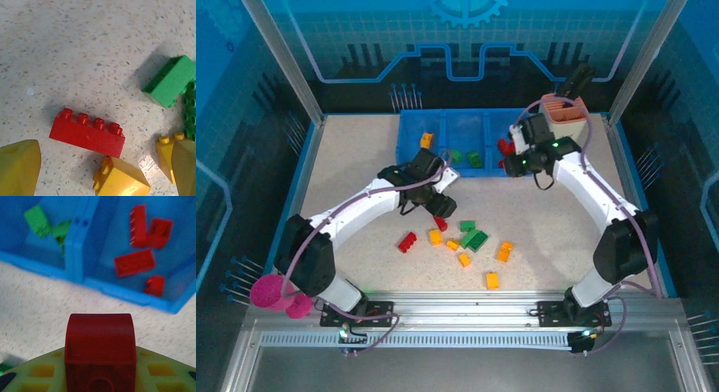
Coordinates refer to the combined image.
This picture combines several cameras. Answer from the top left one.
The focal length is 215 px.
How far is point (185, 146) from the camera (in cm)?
8.1
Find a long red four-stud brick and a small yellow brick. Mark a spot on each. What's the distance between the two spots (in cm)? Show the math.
Long red four-stud brick: at (86, 133), depth ≈ 18.3 cm
Small yellow brick: at (122, 184), depth ≈ 18.3 cm
Difference in the image plane ≈ 5.4 cm
Depth difference = 18.3 - 18.3 = 0.0 cm
Straight-line distance = sqrt(difference in the image plane^2 + depth difference^2) = sqrt(5.4^2 + 0.0^2) = 5.4 cm
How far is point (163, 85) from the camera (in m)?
0.187
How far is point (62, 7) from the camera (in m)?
0.215
